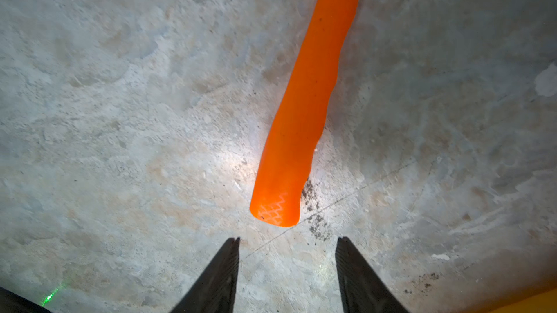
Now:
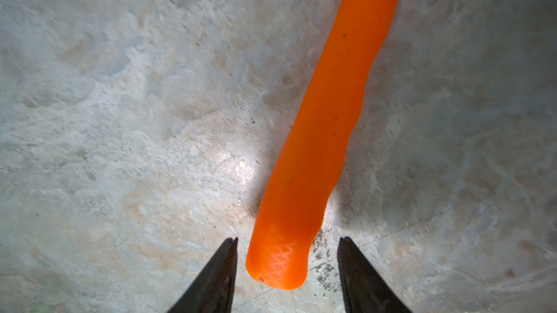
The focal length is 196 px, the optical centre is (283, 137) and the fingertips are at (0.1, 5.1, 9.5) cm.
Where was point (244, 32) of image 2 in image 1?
[247, 20]
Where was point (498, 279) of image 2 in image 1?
[457, 222]
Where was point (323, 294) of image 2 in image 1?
[315, 243]
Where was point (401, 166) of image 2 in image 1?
[372, 126]
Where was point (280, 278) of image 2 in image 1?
[277, 216]
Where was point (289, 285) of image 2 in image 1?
[285, 223]
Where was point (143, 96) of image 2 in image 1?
[167, 74]
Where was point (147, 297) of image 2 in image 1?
[165, 253]
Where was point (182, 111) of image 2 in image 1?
[198, 86]
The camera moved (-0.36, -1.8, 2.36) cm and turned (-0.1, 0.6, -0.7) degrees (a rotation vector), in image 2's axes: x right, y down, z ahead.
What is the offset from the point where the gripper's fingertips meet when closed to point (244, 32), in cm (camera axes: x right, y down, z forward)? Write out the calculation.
Match in image 1: (247, 20)
Lens distortion: small, but non-square pixels can throw off triangulation
Depth by eye ≈ 8.0 cm
Right of the camera ≈ -1.6 cm
Down from the camera ≈ -4.0 cm
Offset = (right, down, depth) - fingertips = (-1.6, -4.0, 8.0) - (0.1, 5.1, 9.5) = (-1.7, -9.1, -1.5) cm
If I closed now, would that point be between the fingertips? no
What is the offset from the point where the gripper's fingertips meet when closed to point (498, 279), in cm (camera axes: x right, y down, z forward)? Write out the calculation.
Match in image 1: (457, 222)
Lens distortion: small
With the camera's turn undone = (457, 222) rotated by (0.1, -0.6, 0.7) degrees = (452, 223)
Parallax in y = 223 - 279 = -56 px
Pixels from centre = 223 - 137 = 86 px
Depth = (focal length · move down - pixels from centre · move ahead) / parallax = (196 · (-1.8) - 86 · 2.36) / (-56) = (-352.8 - 202.96) / (-56) = -555.76 / (-56) = 9.9 cm
Right of the camera ≈ 10.9 cm
Down from the camera ≈ 6.8 cm
Offset = (right, down, depth) - fingertips = (10.9, 6.8, 9.9) - (0.1, 5.1, 9.5) = (10.8, 1.7, 0.4) cm
If I closed now, would that point be between the fingertips? no
